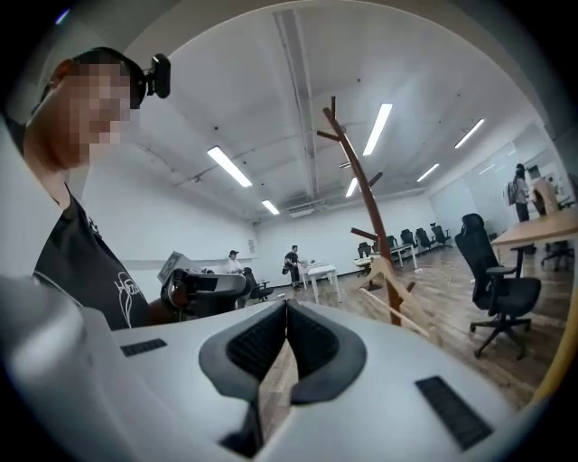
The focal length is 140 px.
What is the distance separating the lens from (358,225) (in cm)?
501.1

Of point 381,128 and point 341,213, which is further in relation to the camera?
point 341,213

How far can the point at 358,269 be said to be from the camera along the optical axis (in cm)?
472.8

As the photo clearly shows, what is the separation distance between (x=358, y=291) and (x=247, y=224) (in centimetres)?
442.8

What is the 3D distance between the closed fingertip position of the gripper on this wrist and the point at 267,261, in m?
5.599

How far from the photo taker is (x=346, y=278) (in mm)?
4495

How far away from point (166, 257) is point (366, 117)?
4695 millimetres

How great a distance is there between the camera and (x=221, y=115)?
5.146ft

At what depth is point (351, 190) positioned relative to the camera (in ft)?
12.661

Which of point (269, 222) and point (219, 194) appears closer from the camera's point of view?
point (219, 194)

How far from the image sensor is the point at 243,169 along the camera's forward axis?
2.935 metres

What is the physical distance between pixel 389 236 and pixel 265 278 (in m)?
5.240

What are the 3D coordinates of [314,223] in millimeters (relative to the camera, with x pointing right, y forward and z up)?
(1049, 5377, 375)

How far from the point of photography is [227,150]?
2217mm

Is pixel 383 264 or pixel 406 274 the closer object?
pixel 383 264

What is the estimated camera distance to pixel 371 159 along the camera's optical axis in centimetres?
342.3

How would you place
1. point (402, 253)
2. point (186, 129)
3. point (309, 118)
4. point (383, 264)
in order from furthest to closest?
point (402, 253) → point (309, 118) → point (186, 129) → point (383, 264)

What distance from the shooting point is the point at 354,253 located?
4.877 meters

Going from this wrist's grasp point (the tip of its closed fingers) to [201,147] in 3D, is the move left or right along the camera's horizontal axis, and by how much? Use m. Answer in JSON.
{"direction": "left", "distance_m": 1.523}

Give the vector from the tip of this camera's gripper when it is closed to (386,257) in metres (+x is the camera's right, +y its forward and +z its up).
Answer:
(0.293, 0.237, -0.019)

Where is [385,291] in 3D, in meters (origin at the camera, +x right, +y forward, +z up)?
(2.001, 2.353, -1.227)

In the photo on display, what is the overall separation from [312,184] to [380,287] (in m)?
3.493

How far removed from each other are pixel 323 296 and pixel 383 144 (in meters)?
4.335

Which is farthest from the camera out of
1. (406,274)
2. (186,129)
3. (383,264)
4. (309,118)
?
(406,274)

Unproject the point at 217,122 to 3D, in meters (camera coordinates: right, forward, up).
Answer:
(-1.111, 1.644, 1.728)

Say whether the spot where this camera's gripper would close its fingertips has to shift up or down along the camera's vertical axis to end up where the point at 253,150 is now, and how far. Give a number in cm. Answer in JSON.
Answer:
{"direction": "up", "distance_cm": 145.4}

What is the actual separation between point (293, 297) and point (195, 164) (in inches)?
159.32
